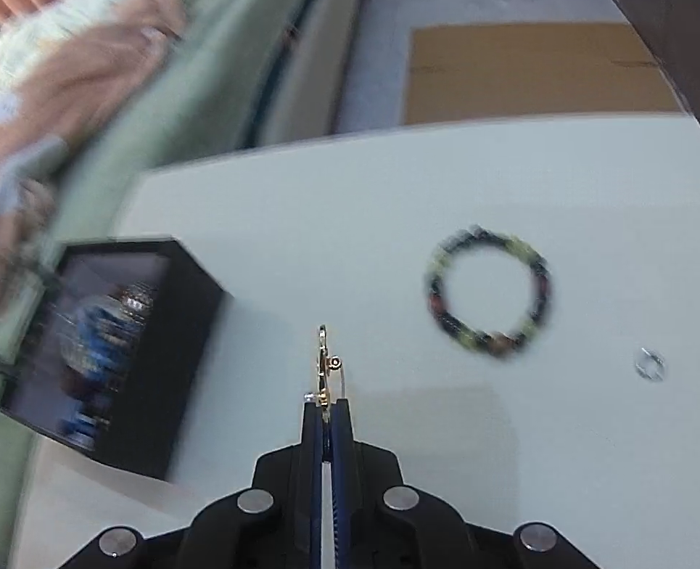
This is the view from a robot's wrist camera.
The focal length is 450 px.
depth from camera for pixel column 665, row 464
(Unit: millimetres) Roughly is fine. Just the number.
144
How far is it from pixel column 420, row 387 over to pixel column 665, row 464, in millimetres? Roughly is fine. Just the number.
122
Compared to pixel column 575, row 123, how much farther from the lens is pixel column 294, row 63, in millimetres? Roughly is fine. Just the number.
491
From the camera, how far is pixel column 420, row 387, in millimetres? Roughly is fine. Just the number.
201
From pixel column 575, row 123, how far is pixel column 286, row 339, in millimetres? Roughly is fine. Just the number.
225
